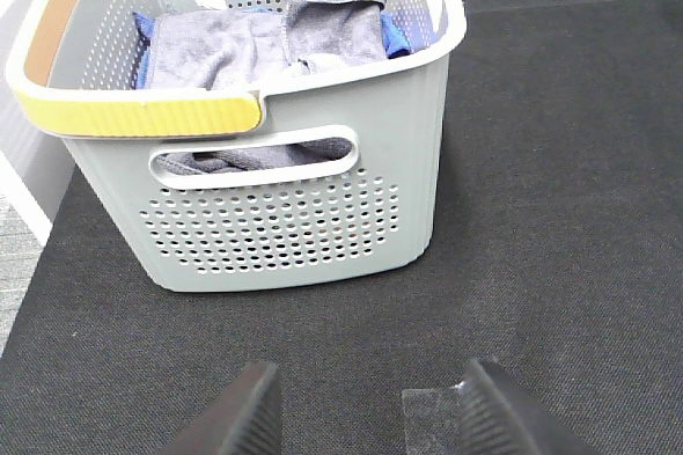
(1) Compute the lateral displacement of the grey perforated laundry basket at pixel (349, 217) from the center of the fingertips. Use centimetres. Use signs: + is right.
Solution: -0.9
